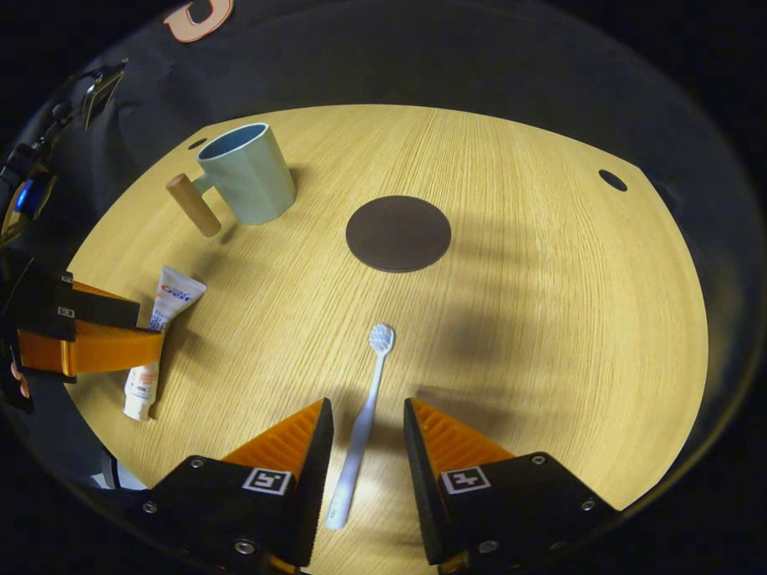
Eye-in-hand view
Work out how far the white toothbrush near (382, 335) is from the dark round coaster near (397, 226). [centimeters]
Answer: about 10.7 centimeters
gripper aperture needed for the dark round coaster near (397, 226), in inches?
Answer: about 3.4 inches
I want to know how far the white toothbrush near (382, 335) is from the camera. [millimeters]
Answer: about 168 millimeters
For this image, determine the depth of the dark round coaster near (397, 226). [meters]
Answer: about 0.219 meters
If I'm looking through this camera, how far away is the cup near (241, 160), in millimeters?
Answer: about 174 millimeters
